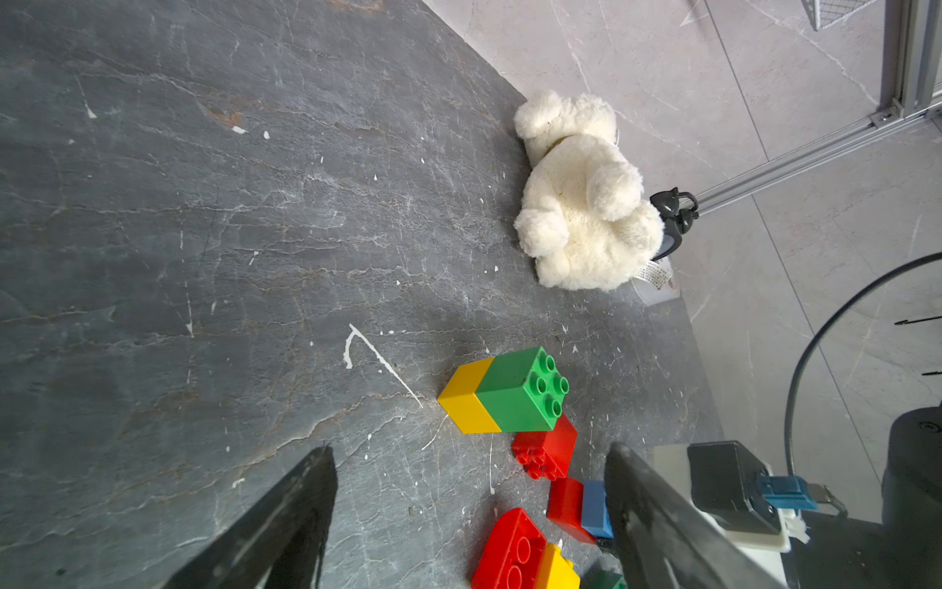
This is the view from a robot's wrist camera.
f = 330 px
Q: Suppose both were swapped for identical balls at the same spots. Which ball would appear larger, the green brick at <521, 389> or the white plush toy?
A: the green brick
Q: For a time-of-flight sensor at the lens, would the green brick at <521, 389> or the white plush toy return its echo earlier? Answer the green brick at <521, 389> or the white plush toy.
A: the green brick
